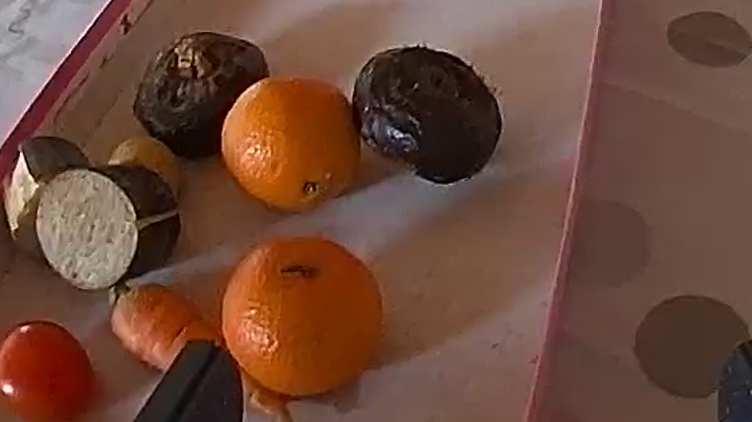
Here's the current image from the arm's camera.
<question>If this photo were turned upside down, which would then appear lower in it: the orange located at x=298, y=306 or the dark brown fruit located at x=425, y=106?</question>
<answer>the dark brown fruit</answer>
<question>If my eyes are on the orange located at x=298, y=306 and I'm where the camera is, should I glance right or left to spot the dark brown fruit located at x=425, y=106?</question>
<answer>right</answer>
